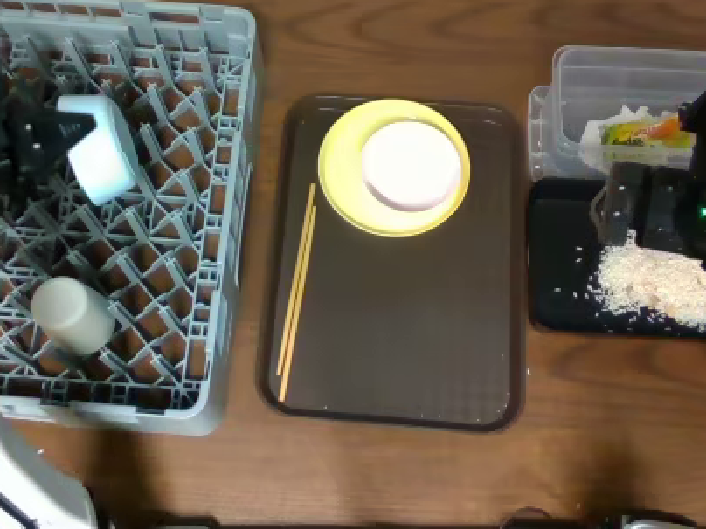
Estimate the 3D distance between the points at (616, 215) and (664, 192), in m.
0.04
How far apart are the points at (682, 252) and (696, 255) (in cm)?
1.2
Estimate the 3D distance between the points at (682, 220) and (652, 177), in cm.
4.0
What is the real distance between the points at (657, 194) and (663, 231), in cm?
2.9
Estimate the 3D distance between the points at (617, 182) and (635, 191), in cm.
1.6
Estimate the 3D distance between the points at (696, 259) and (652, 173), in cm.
8.0
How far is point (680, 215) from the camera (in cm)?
61.4
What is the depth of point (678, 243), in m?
0.62
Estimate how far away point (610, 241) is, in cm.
64.6
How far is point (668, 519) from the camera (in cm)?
68.8
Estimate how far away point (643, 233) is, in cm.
62.1
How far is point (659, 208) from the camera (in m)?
0.62
